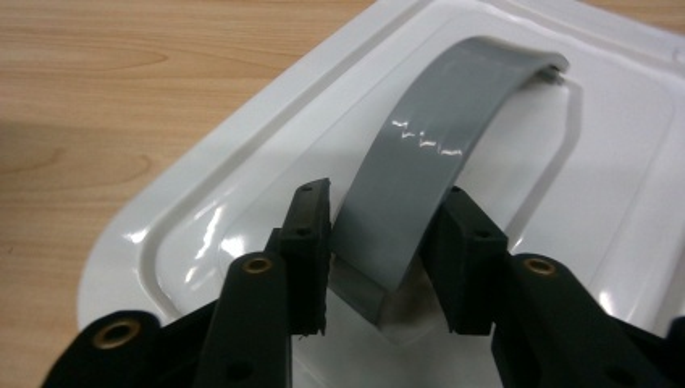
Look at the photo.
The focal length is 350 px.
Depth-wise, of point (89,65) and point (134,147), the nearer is point (134,147).
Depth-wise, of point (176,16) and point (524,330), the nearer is point (524,330).
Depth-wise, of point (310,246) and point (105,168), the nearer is point (310,246).
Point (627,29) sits 173 mm from the camera.
